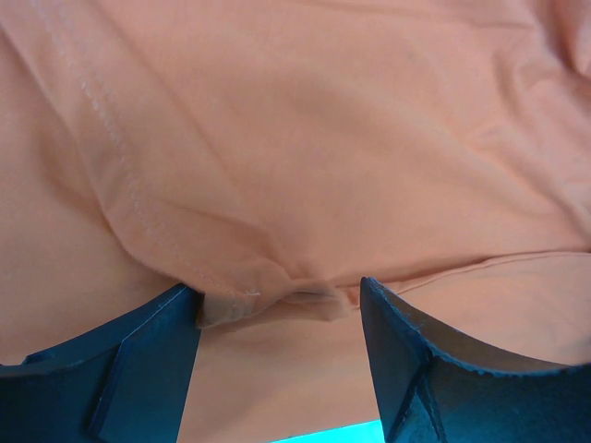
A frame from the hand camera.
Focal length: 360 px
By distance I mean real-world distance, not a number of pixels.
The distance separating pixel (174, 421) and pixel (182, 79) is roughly 5.0 in.
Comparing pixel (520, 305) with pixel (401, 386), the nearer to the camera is pixel (401, 386).
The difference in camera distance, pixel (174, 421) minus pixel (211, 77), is -1.7 in.
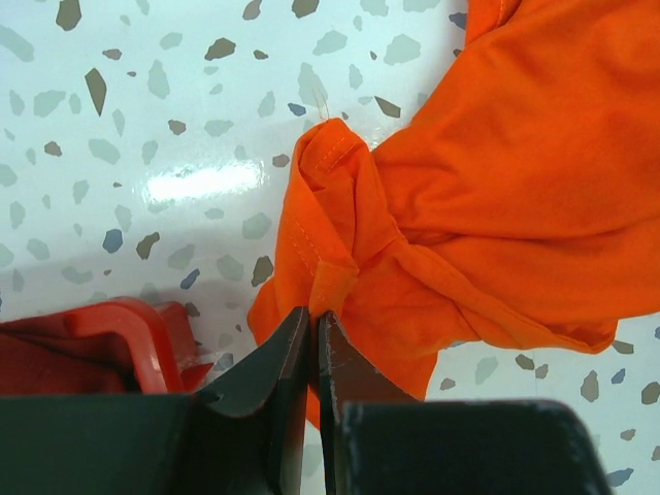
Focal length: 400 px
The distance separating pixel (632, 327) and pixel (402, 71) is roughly 8.4 in.
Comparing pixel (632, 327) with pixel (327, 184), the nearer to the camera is pixel (327, 184).
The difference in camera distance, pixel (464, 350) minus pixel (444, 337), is 1.4 in.
